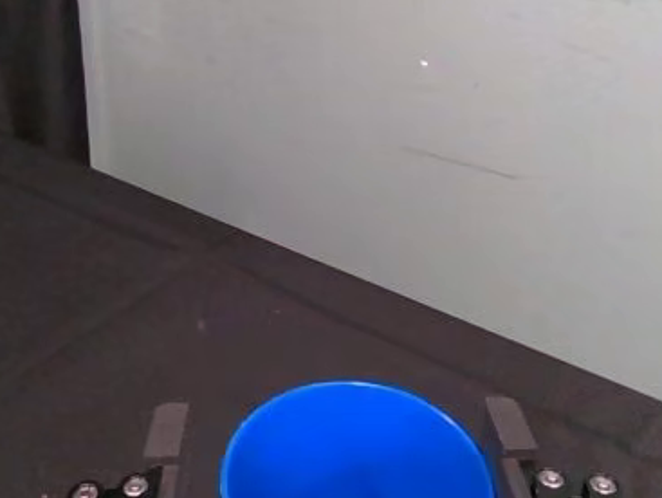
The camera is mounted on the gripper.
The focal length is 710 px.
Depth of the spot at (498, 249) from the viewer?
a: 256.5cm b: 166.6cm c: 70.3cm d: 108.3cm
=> c
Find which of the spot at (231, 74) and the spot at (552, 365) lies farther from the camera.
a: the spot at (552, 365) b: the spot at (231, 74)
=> b
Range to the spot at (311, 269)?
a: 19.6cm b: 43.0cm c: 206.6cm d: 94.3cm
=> b
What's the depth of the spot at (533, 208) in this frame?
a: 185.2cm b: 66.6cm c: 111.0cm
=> b
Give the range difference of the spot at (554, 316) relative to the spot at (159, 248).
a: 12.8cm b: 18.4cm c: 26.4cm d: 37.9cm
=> c
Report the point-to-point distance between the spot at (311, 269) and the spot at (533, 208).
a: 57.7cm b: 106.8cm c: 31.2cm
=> c
